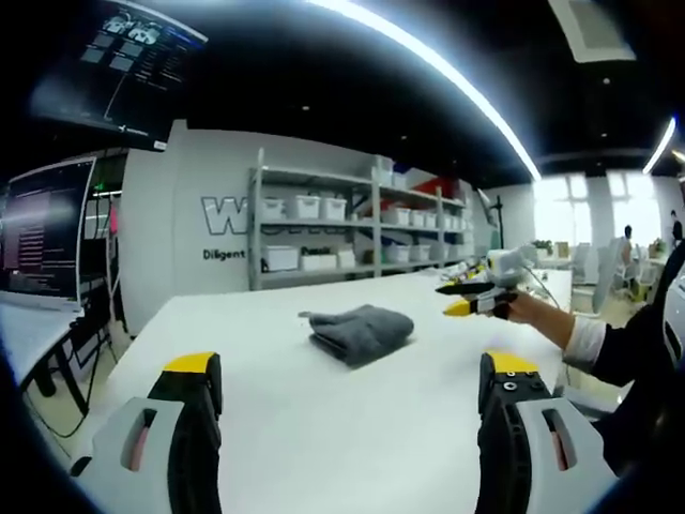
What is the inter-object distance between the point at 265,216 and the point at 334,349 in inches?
86.16

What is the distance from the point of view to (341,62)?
1936 millimetres

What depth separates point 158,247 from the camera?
6.736 ft

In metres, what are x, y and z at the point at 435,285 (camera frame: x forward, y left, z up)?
(1.204, -0.496, -0.163)

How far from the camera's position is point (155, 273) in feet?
6.589

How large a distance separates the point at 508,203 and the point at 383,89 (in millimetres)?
4631

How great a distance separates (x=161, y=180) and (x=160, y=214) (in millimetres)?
458

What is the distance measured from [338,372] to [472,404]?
235mm

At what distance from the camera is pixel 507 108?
223.2 cm

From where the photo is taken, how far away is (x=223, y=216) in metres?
2.638

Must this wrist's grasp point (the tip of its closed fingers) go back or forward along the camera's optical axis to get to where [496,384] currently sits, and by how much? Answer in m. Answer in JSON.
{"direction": "back", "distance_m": 0.049}

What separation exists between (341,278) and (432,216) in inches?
78.06

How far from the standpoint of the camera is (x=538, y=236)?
408.1 cm

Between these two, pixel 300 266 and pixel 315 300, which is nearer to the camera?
pixel 315 300

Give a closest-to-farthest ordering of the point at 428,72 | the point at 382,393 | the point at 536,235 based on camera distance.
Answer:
the point at 382,393, the point at 428,72, the point at 536,235

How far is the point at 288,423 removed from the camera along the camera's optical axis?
0.737ft

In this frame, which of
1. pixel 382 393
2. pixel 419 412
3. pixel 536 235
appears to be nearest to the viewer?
pixel 419 412

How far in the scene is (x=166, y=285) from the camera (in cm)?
212.9

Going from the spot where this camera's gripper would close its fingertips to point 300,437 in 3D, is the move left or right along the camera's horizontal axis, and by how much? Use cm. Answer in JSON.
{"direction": "left", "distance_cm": 5.2}

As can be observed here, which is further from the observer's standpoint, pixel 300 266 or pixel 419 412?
pixel 300 266

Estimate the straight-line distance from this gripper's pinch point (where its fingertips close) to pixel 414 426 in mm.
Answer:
201

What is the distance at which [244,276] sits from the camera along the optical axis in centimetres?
279.6

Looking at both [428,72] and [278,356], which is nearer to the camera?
[278,356]

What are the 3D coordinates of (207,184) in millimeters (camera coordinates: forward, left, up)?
(2494, 1859, 953)

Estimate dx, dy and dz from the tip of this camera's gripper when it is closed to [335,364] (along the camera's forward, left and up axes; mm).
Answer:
(273, 19, -155)

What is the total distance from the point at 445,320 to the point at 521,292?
285 millimetres

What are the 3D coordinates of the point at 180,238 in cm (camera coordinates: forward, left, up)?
(228.6, 209.5, 22.8)
